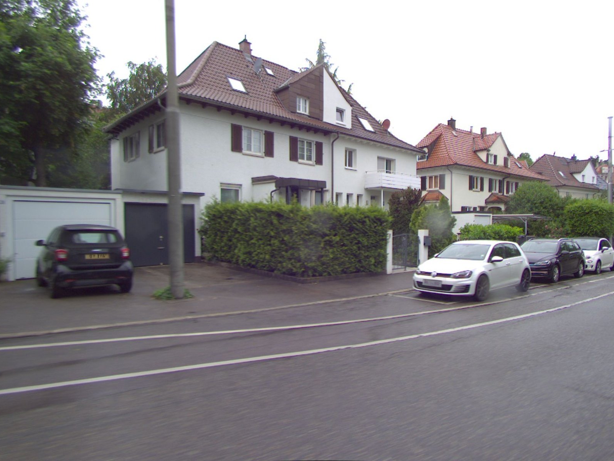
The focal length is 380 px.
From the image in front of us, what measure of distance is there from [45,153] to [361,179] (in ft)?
57.3

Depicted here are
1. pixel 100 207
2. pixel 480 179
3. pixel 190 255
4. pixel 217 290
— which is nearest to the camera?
pixel 217 290

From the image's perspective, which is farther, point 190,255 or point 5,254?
point 190,255

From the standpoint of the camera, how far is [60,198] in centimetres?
1141

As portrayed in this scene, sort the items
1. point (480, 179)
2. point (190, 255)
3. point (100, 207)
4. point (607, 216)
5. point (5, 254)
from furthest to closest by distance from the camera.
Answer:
point (480, 179)
point (607, 216)
point (190, 255)
point (100, 207)
point (5, 254)

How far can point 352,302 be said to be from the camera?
12274 millimetres

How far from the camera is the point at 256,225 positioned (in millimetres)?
12504

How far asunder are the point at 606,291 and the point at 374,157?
1738 cm

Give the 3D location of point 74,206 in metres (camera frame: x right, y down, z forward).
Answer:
(-6.95, -0.67, 11.64)

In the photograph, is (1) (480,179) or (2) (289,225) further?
(1) (480,179)

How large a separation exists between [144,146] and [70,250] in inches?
486

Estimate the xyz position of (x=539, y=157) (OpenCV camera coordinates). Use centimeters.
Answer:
(3320, -998, 5265)

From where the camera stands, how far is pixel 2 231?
10.5 meters

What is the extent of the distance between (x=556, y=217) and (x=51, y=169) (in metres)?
35.7

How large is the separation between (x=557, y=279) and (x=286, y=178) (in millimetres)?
11356

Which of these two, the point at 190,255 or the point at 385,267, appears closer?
the point at 385,267

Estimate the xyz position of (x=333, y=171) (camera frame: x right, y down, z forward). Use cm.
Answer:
(164, -347, 2322)

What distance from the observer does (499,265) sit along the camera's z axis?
9.83m

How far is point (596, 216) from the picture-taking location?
1021 inches

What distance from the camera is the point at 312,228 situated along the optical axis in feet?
37.5

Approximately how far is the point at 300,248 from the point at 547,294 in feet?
21.9

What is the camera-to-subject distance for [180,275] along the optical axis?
8621mm

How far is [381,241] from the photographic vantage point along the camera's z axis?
43.4 feet
